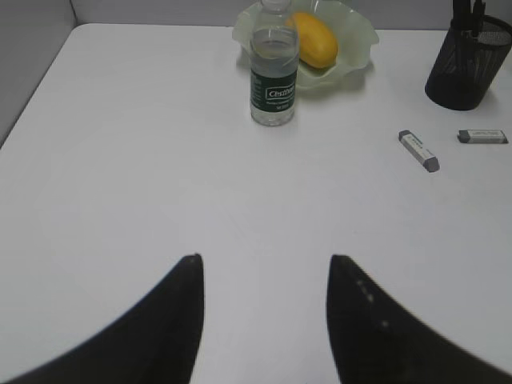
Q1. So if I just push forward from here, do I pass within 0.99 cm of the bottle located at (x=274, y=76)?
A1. Nope

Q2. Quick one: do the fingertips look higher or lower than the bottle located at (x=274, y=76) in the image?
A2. Lower

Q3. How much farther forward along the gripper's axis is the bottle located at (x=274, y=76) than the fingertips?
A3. 14.8 in

